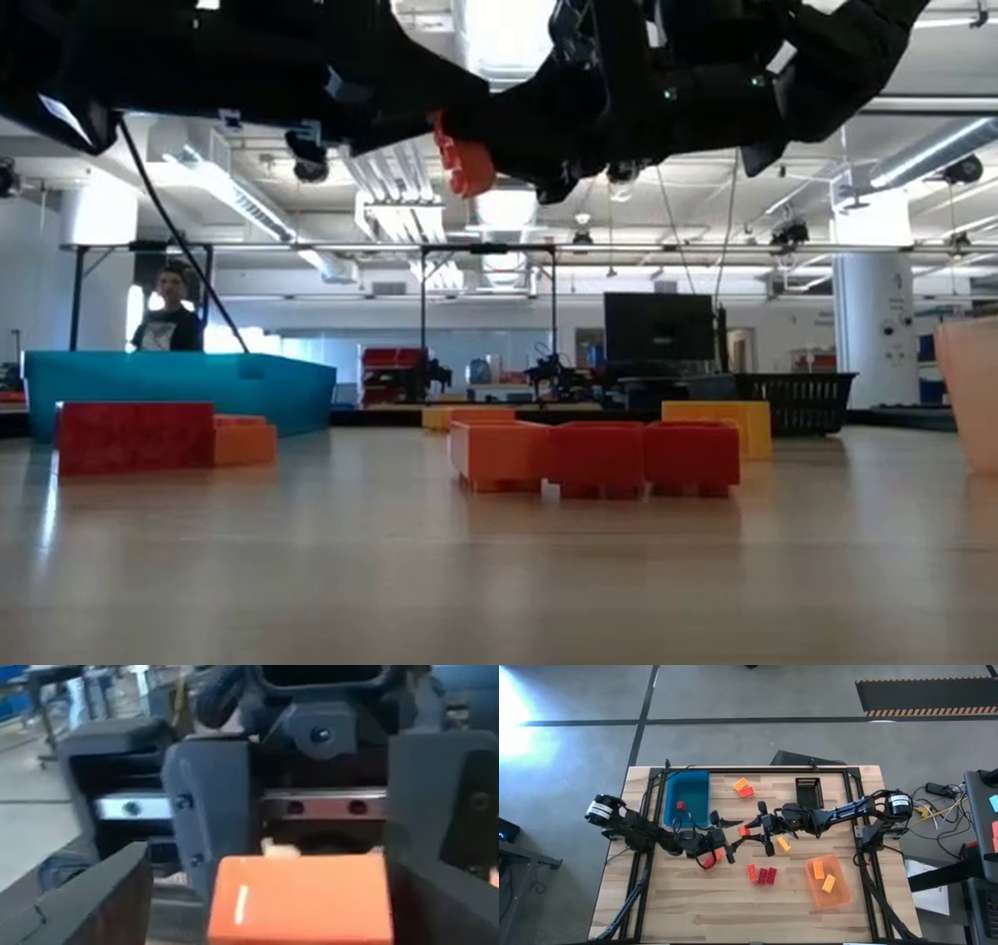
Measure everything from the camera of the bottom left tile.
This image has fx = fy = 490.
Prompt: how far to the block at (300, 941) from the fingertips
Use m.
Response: 0.027

